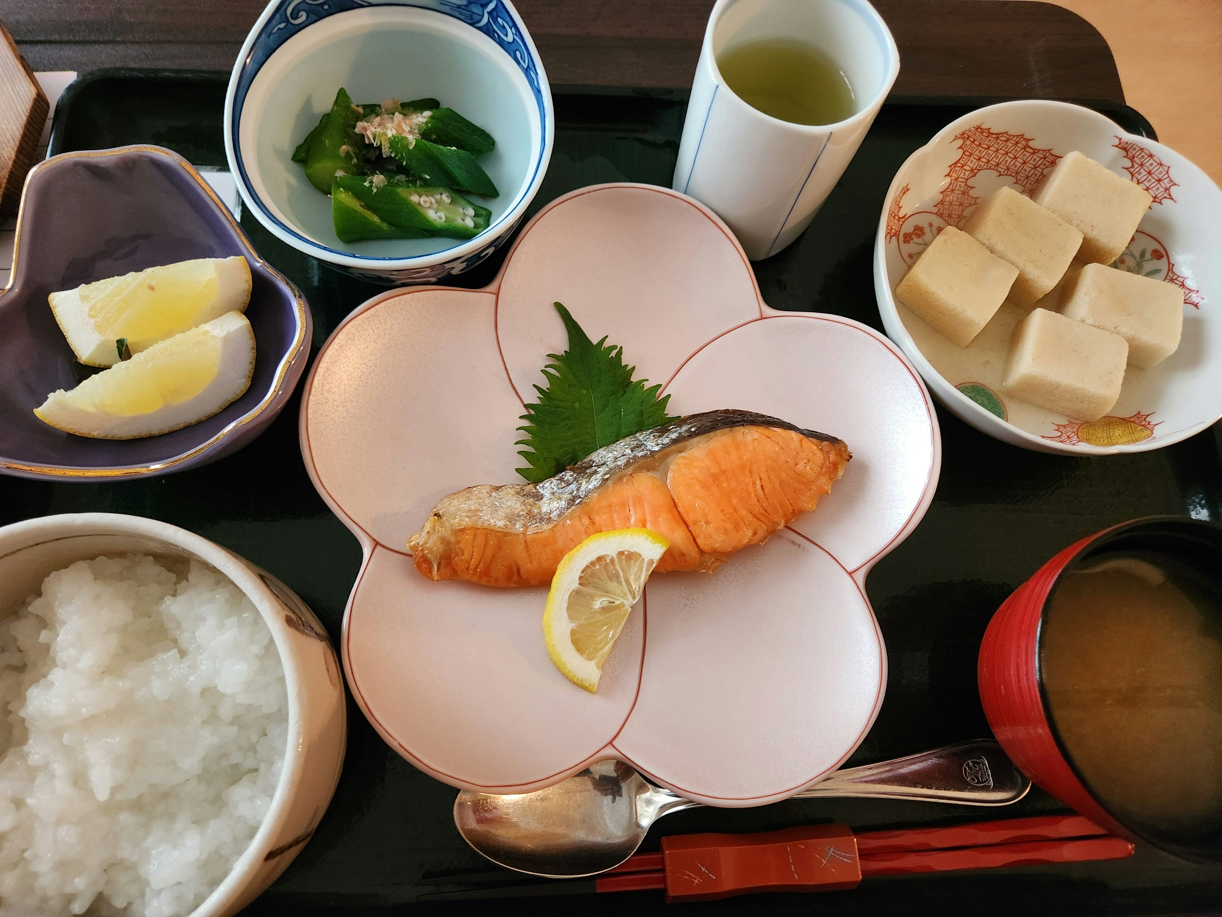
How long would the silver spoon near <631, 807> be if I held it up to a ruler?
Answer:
0.171 metres
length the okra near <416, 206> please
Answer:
0.053 metres
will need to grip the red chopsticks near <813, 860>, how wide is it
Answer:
0.019 metres
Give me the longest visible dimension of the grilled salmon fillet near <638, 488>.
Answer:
0.142 metres
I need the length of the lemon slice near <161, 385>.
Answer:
0.065 metres
